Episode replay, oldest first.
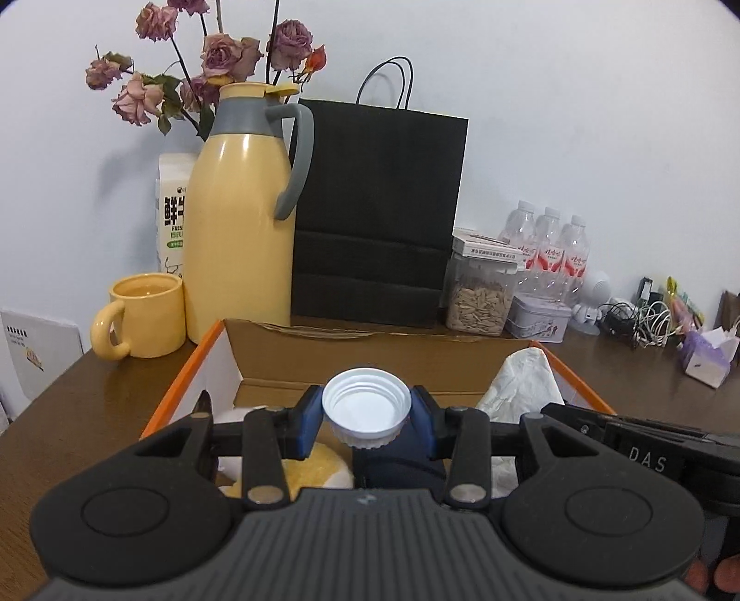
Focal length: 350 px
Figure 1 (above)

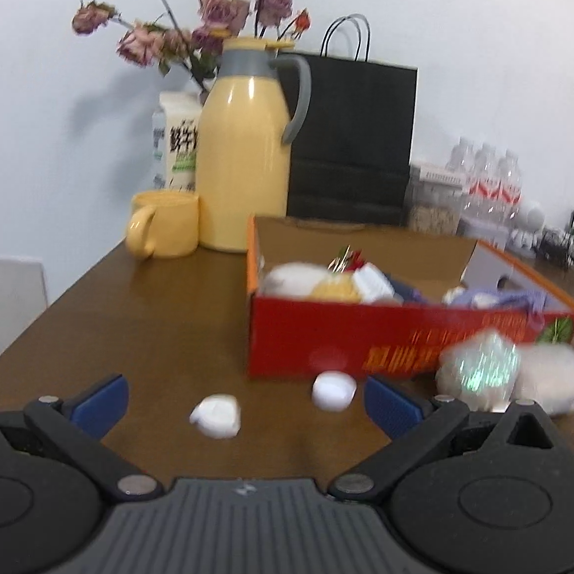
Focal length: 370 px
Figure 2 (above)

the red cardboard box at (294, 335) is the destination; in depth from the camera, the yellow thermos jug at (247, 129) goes closer
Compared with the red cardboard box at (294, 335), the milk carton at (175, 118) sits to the left in the photo.
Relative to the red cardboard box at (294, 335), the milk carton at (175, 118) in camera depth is farther.
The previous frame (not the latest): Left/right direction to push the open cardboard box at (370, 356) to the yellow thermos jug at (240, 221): left.
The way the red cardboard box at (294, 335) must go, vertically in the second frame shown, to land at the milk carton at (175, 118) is up.
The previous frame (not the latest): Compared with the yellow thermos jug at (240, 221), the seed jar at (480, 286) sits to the right in the photo.
